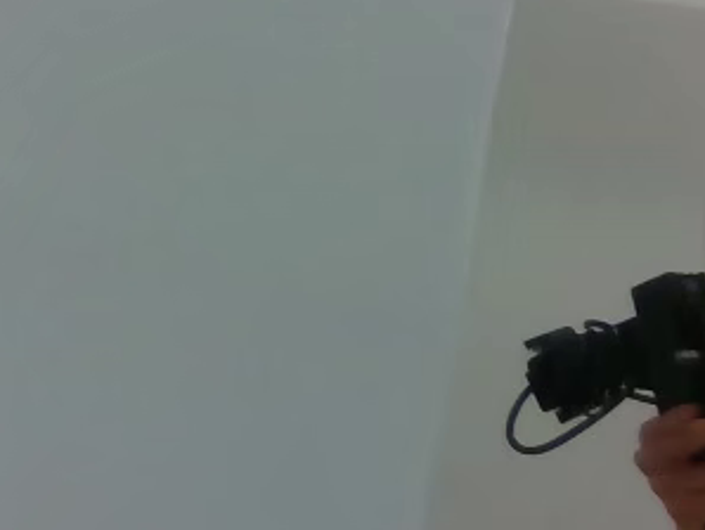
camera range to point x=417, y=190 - 88.7 centimetres
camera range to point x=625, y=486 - 178.3 centimetres
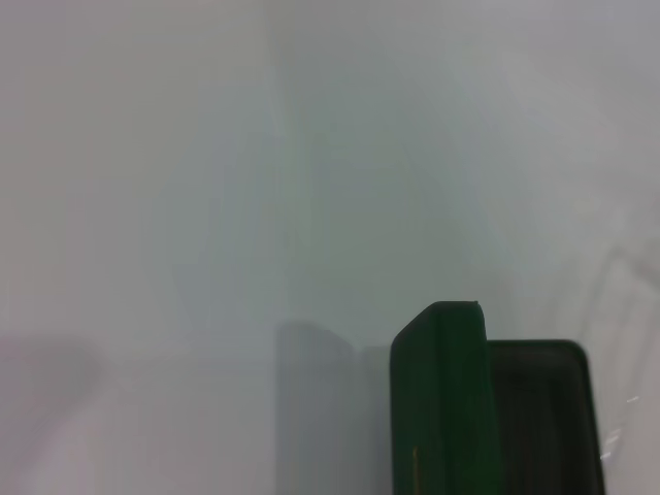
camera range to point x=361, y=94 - 44.5 centimetres
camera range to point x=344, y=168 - 41.6 centimetres
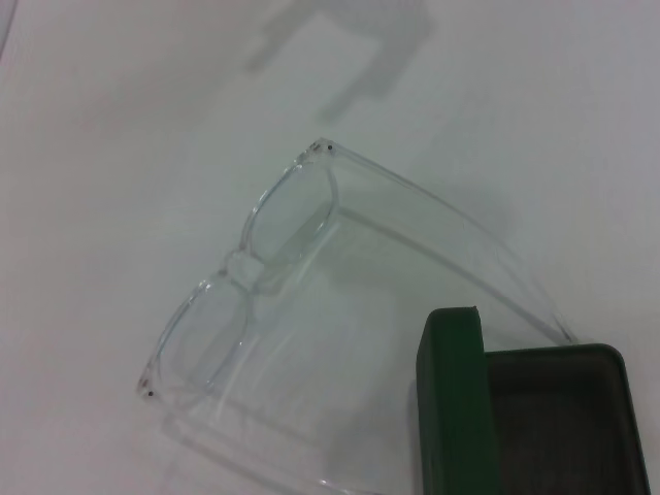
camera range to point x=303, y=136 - 44.7 centimetres
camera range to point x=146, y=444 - 39.7 centimetres
